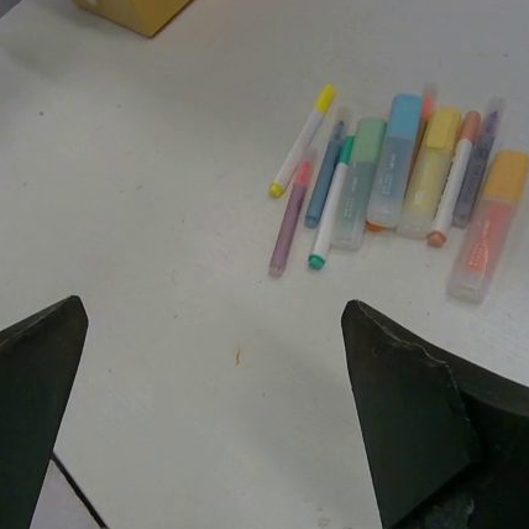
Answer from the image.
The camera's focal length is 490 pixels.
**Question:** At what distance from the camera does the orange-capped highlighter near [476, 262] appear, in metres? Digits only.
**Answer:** 0.321

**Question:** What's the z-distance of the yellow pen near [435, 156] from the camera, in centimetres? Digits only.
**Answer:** 36.7

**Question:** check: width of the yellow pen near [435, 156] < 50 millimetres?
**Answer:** Yes.

